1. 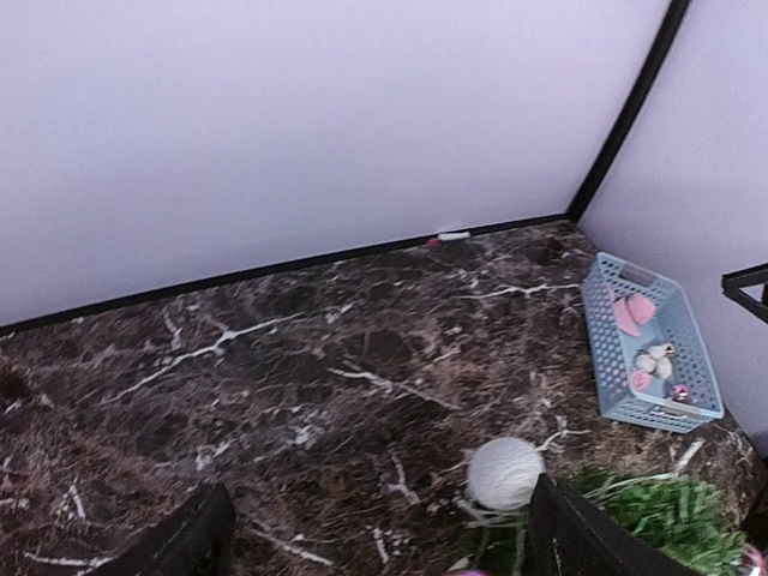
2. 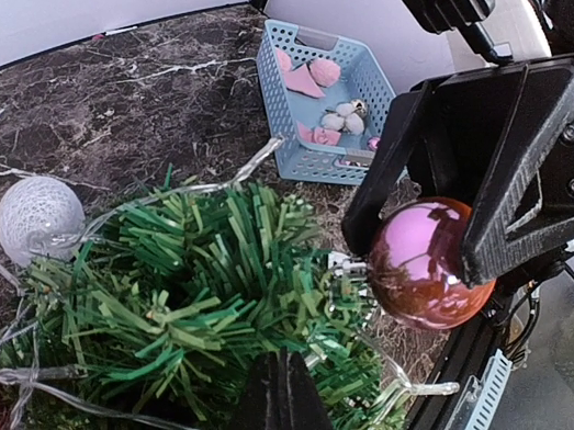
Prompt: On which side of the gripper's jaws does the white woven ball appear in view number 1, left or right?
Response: right

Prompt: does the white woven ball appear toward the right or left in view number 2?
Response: left

